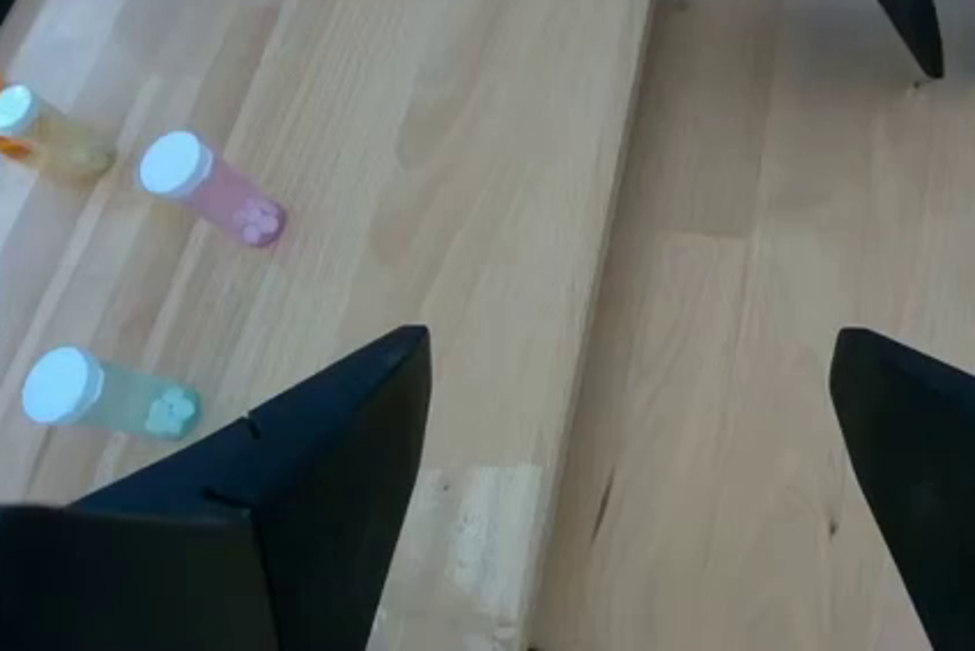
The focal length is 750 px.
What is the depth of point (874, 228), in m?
0.319
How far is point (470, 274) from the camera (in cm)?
30.6
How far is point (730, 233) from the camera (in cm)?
33.4
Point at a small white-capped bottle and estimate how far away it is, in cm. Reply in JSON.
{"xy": [81, 389], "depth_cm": 25.6}
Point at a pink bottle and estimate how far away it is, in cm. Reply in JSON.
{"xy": [189, 175], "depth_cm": 28.3}
